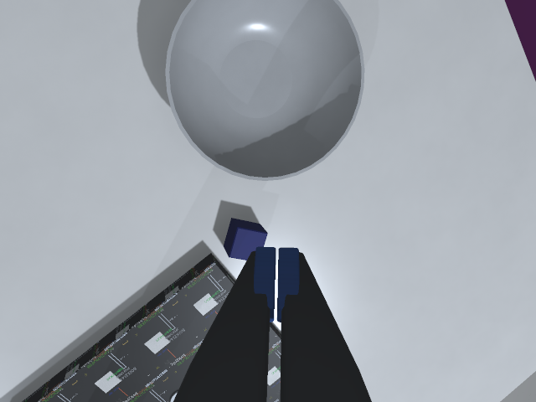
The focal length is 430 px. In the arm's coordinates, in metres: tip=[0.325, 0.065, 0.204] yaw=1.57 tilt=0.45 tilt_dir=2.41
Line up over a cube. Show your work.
Cube: pixel (244, 238)
Going straight down, the gripper lands at: (194, 150)
Gap right in the picture ≈ 0.040 m
Gap up in the picture ≈ -0.079 m
Picture right, in the arm's axes = (cos(yaw), sin(yaw)) = (cos(1.57), sin(1.57)) = (0.001, 1.000)
Picture up, in the arm's axes = (-sin(yaw), cos(yaw)) = (-1.000, 0.001)
Move = gap right × picture right + gap up × picture up = 0.040 × (0.001, 1.000) + (-0.079) × (-1.000, 0.001) = (0.079, 0.040) m
Target = tip + move = (0.325, 0.065) + (0.079, 0.040) = (0.404, 0.105) m
Distance to move = √(0.079² + 0.040²) = 0.089 m
Lined up to begin with (within 0.02 m)? 0.089 ≥ 0.02, so no
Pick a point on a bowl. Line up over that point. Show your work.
Bowl: pixel (265, 83)
Going straight down, the gripper lands at: (194, 150)
Gap right in the picture ≈ 0.065 m
Gap up in the picture ≈ 0.062 m
Picture right, in the arm's axes = (cos(yaw), sin(yaw)) = (cos(1.57), sin(1.57)) = (0.001, 1.000)
Picture up, in the arm's axes = (-sin(yaw), cos(yaw)) = (-1.000, 0.001)
Move = gap right × picture right + gap up × picture up = 0.065 × (0.001, 1.000) + 0.062 × (-1.000, 0.001) = (-0.062, 0.065) m
Target = tip + move = (0.325, 0.065) + (-0.062, 0.065) = (0.263, 0.130) m
Distance to move = √((-0.062)² + 0.065²) = 0.090 m
Lined up to begin with (within 0.02 m)? 0.090 ≥ 0.02, so no
